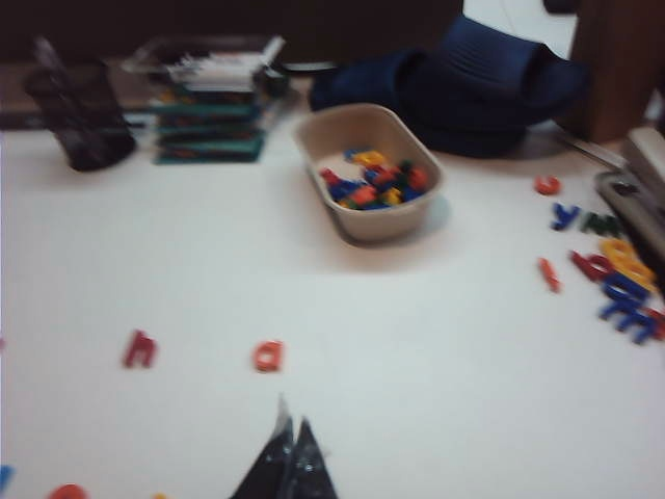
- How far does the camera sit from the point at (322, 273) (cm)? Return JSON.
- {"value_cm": 41.2}
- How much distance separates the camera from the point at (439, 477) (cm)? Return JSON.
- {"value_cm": 28.0}
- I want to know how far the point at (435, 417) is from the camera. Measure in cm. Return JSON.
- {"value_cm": 30.8}
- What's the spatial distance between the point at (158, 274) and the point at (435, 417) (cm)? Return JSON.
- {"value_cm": 27.1}
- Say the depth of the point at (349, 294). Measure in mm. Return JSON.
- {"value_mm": 392}
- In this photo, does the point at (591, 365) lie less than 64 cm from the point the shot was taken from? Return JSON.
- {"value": true}
